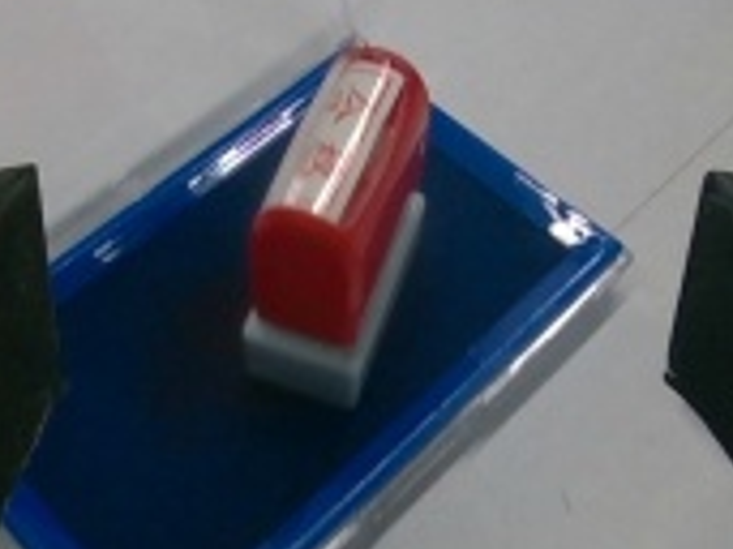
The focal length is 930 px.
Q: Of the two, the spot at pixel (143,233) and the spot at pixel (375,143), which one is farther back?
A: The spot at pixel (143,233) is the more distant one.
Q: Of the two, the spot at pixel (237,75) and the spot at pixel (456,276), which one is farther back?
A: The spot at pixel (237,75) is the more distant one.
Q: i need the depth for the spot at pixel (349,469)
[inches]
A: Its depth is about 6.9 inches.
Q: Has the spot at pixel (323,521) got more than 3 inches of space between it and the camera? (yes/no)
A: yes
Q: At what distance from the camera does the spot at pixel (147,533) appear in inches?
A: 6.6 inches, roughly.
